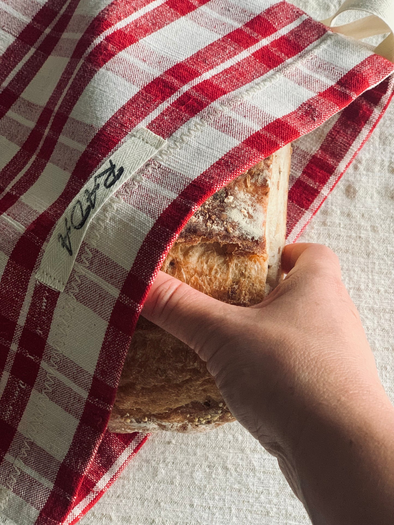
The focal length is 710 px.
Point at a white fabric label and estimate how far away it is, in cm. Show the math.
Position in the image: (92, 205)
Edge pixels: (39, 280), (146, 129)
Size in the image = sqrt((146 - 39)^2 + (280 - 129)^2) = 185 px
Real size: about 9.1 cm
Distance from the camera = focal length * real size / size in the image = 710 * 9.1 / 185 = 34.9 cm
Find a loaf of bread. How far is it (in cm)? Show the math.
Position in the image: (213, 270)
Edge pixels: (144, 430), (289, 144)
Size in the image = sqrt((289 - 144)^2 + (430 - 144)^2) = 321 px
Real size: about 16.4 cm
Distance from the camera = focal length * real size / size in the image = 710 * 16.4 / 321 = 36.3 cm
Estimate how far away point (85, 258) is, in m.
0.341
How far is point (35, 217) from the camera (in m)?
0.362
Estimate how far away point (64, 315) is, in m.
0.349
